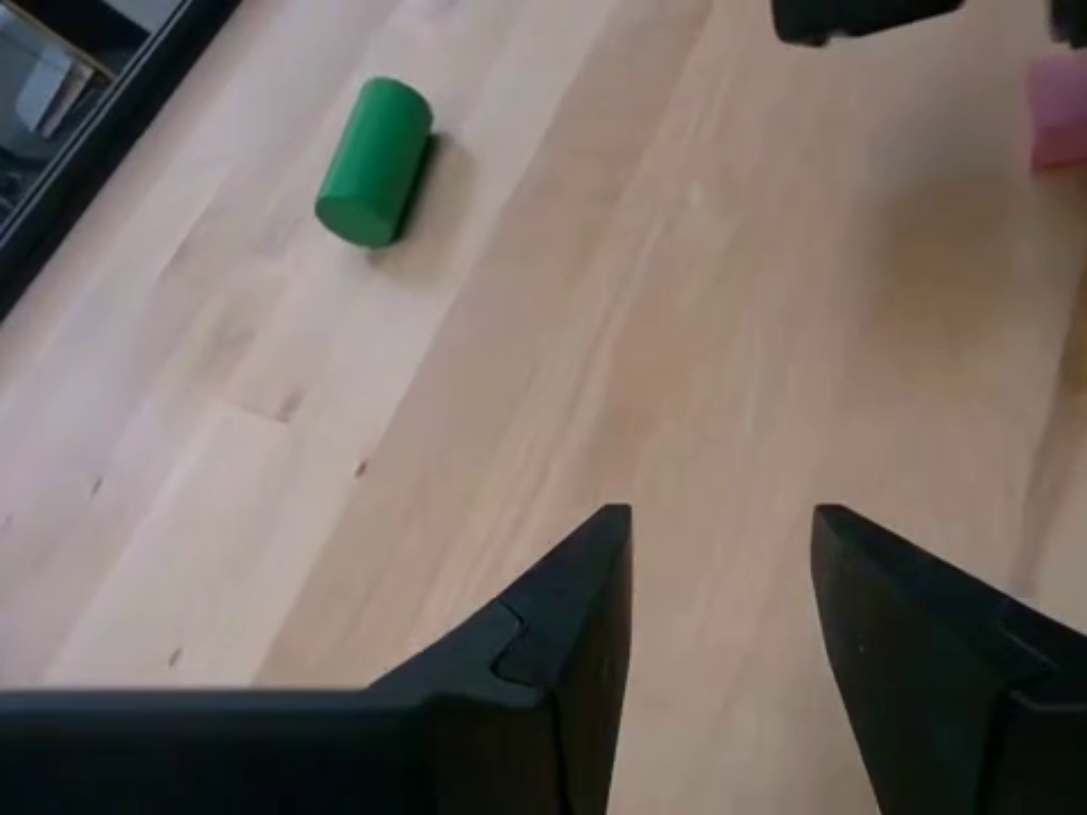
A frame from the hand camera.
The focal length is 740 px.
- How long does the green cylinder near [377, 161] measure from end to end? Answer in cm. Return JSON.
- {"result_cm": 6.7}
